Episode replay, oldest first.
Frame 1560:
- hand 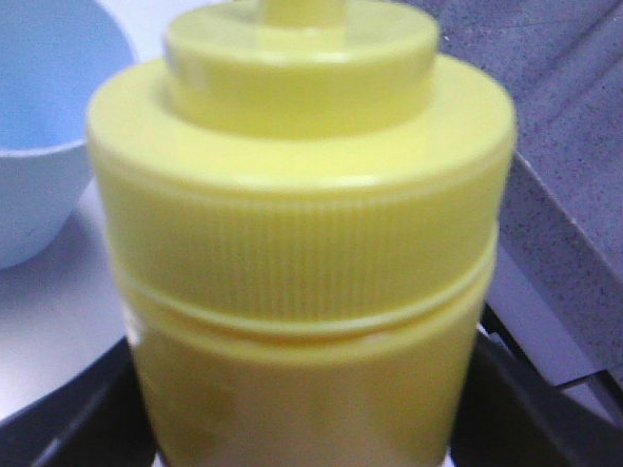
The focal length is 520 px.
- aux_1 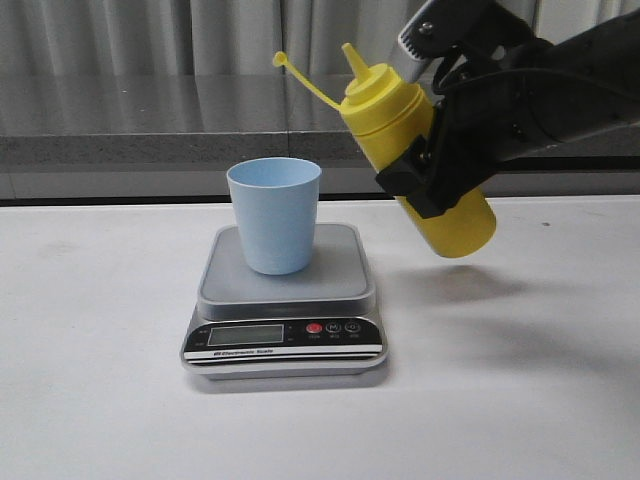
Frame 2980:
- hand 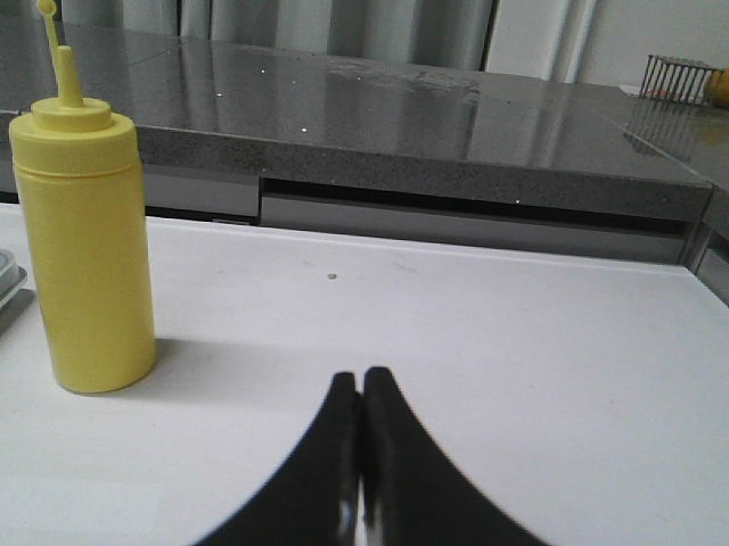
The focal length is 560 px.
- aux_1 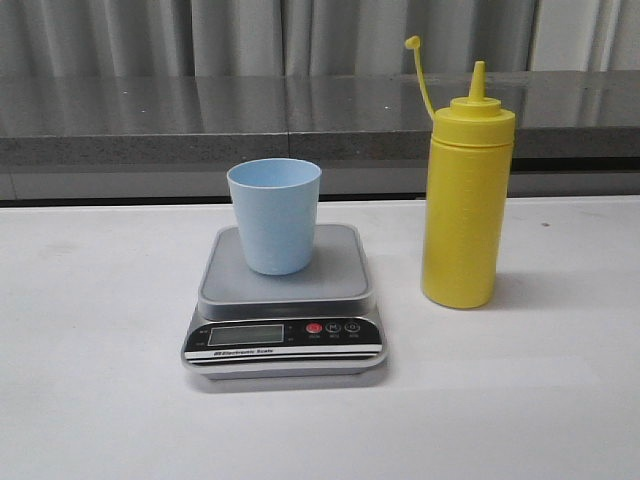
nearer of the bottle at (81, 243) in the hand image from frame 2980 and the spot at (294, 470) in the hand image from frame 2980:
the spot at (294, 470) in the hand image from frame 2980
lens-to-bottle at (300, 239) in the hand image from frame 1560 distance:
0.057 metres
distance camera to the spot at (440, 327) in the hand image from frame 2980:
0.455 metres
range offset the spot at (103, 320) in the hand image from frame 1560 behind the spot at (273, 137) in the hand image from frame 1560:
0.129 metres
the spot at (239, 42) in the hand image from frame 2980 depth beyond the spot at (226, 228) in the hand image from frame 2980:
0.530 metres
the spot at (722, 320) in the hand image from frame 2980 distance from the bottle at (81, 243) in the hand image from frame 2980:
0.526 metres
